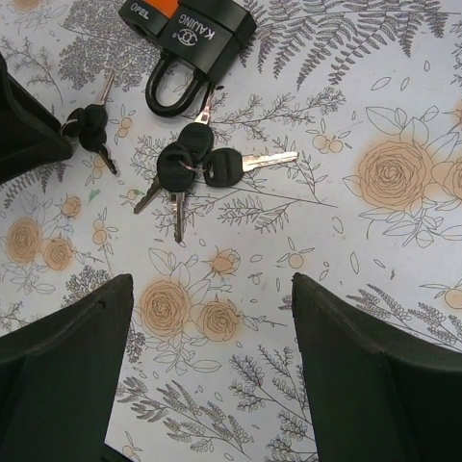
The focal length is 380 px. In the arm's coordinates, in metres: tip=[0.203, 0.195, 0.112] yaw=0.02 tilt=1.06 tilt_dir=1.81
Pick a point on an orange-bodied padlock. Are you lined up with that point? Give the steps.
Orange-bodied padlock: at (147, 16)
Where the gripper would land if it went straight down: (271, 287)
Error right in the picture ≈ -0.079 m
Error up in the picture ≈ 0.193 m
Picture right, in the arm's axes = (cos(yaw), sin(yaw)) = (cos(0.02), sin(0.02)) = (1.000, 0.020)
Picture up, in the arm's axes = (-sin(yaw), cos(yaw)) = (-0.020, 1.000)
Move = error right × picture right + error up × picture up = -0.079 × (1.000, 0.020) + 0.193 × (-0.020, 1.000) = (-0.083, 0.191) m
Target = tip + move = (0.203, 0.195) + (-0.083, 0.191) = (0.120, 0.386) m
Distance to move = √((-0.083)² + 0.191²) = 0.208 m
Lined up (within 0.02 m)? 0.208 ≥ 0.02, so no
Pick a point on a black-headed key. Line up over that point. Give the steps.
Black-headed key: at (224, 164)
Where the gripper would land if it went straight down: (271, 287)
Error right in the picture ≈ -0.027 m
Error up in the picture ≈ 0.082 m
Picture right, in the arm's axes = (cos(yaw), sin(yaw)) = (cos(0.02), sin(0.02)) = (1.000, 0.020)
Picture up, in the arm's axes = (-sin(yaw), cos(yaw)) = (-0.020, 1.000)
Move = error right × picture right + error up × picture up = -0.027 × (1.000, 0.020) + 0.082 × (-0.020, 1.000) = (-0.029, 0.081) m
Target = tip + move = (0.203, 0.195) + (-0.029, 0.081) = (0.174, 0.276) m
Distance to move = √((-0.029)² + 0.081²) = 0.086 m
Already lined up (within 0.02 m)? 0.086 ≥ 0.02, so no
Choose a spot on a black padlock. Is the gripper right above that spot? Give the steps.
Black padlock: at (207, 33)
Where the gripper would land if it went straight down: (271, 287)
Error right in the picture ≈ -0.032 m
Error up in the picture ≈ 0.166 m
Picture right, in the arm's axes = (cos(yaw), sin(yaw)) = (cos(0.02), sin(0.02)) = (1.000, 0.020)
Picture up, in the arm's axes = (-sin(yaw), cos(yaw)) = (-0.020, 1.000)
Move = error right × picture right + error up × picture up = -0.032 × (1.000, 0.020) + 0.166 × (-0.020, 1.000) = (-0.035, 0.165) m
Target = tip + move = (0.203, 0.195) + (-0.035, 0.165) = (0.168, 0.360) m
Distance to move = √((-0.035)² + 0.165²) = 0.169 m
Lined up (within 0.02 m)? 0.169 ≥ 0.02, so no
